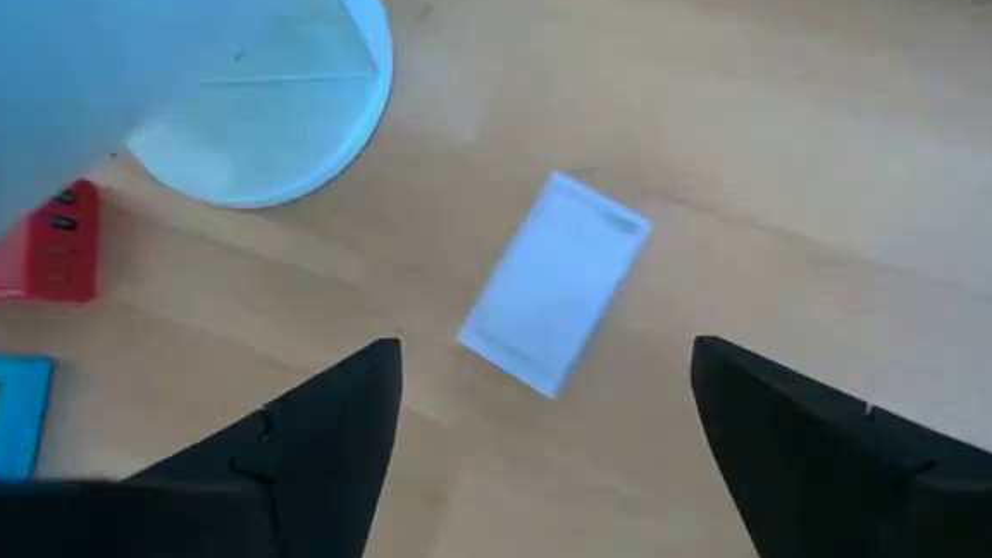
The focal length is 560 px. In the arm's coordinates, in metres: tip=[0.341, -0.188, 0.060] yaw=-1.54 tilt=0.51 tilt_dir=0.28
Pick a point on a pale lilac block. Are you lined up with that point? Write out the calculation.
Pale lilac block: at (553, 283)
Spot straight below the gripper: (562, 356)
Error right in the image ≈ -0.003 m
Error up in the image ≈ 0.023 m
Image right, in the arm's axes = (cos(yaw), sin(yaw)) = (cos(-1.54), sin(-1.54)) = (0.031, -1.000)
Image up, in the arm's axes = (-sin(yaw), cos(yaw)) = (1.000, 0.031)
Move = error right * image right + error up * image up = -0.003 * (0.031, -1.000) + 0.023 * (1.000, 0.031) = (0.023, 0.004) m
New position = tip + move = (0.341, -0.188) + (0.023, 0.004) = (0.364, -0.184) m
Length of the move = sqrt(0.023^2 + 0.004^2) = 0.023 m
Lined up (within 0.02 m)? 0.023 >= 0.02, so no
